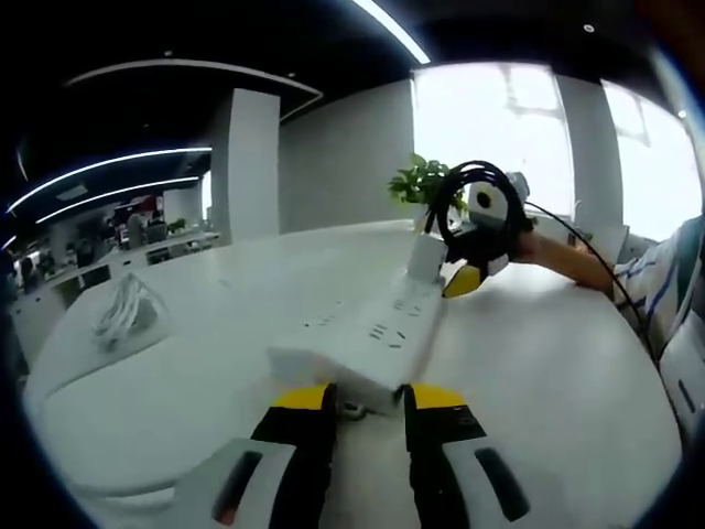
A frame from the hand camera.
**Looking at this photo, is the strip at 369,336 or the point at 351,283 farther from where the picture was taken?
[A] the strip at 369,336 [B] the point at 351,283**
B

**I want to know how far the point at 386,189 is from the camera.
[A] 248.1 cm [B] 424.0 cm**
A

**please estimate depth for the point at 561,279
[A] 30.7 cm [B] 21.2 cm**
A

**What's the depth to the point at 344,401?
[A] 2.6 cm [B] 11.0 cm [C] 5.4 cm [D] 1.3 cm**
B

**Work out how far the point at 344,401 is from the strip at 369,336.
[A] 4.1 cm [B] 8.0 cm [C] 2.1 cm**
A

